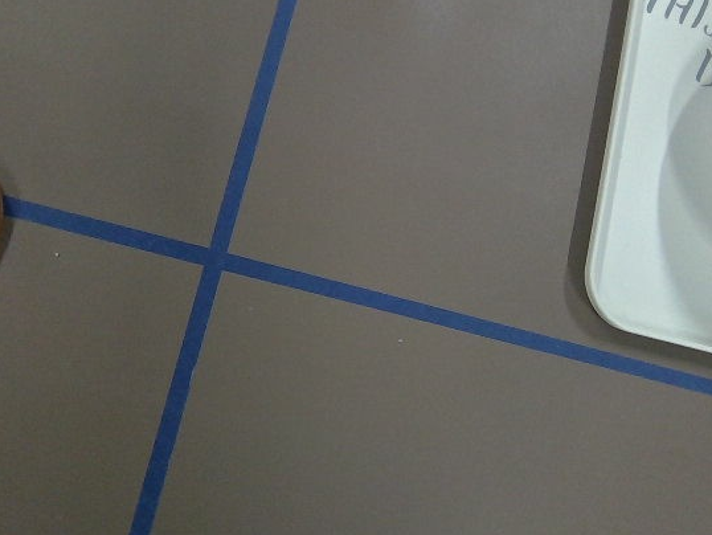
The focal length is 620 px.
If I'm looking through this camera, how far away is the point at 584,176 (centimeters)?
38.9

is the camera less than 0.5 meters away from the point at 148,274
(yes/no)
yes

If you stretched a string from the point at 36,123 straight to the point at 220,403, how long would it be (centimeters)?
17.9

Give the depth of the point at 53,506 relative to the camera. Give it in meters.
0.314

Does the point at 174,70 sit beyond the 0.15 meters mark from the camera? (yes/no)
yes

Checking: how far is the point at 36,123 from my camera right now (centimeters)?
33.7

